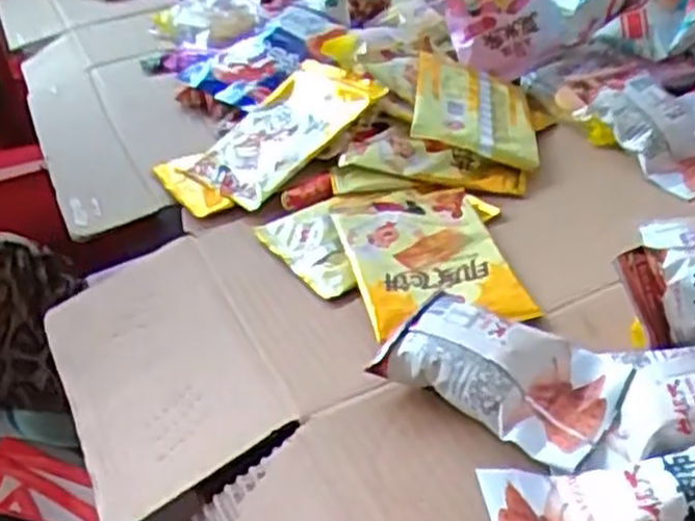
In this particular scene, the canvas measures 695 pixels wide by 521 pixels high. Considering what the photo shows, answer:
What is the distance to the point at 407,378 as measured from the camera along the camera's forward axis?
0.44 meters

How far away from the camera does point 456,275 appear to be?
1.732ft

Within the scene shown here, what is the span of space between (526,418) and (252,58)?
513 mm

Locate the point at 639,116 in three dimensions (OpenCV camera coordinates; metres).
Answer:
(0.224, -0.111, 0.599)

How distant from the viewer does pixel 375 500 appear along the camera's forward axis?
40.1cm

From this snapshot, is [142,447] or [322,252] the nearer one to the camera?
[142,447]

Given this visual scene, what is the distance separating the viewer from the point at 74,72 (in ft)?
3.04

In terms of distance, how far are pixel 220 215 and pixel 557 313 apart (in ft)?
0.90

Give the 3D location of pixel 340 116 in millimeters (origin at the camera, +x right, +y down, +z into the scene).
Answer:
(-5, -116, 654)

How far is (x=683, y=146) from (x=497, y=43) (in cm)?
21.6

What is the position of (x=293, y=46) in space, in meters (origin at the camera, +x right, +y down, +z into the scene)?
(-0.052, -0.210, 0.797)

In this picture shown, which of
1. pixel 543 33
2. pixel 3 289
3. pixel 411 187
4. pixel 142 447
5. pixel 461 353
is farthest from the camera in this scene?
pixel 3 289

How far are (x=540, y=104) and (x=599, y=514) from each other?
44.8 cm

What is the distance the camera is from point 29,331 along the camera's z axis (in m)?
0.91

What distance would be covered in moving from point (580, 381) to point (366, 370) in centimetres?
11.8

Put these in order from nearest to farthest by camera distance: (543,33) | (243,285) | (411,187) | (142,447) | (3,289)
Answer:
(142,447), (243,285), (411,187), (543,33), (3,289)

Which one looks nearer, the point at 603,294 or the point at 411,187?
the point at 603,294

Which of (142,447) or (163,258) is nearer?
(142,447)

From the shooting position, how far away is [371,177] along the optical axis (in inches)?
24.73

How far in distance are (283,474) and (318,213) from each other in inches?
8.73

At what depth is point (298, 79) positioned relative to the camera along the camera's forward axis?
719 millimetres

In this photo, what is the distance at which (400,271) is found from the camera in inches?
20.78

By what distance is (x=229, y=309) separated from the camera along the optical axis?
0.55m
